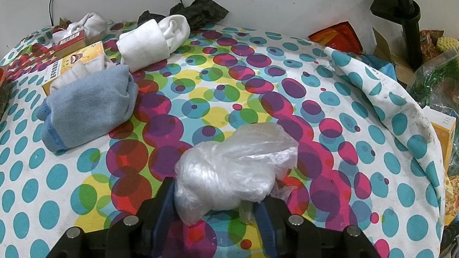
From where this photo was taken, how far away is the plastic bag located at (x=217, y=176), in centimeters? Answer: 9.3
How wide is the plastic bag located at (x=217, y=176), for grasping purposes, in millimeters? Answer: 32
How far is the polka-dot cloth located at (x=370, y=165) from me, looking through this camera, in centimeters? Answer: 13.2
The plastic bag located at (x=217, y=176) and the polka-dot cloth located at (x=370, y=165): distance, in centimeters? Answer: 14.1
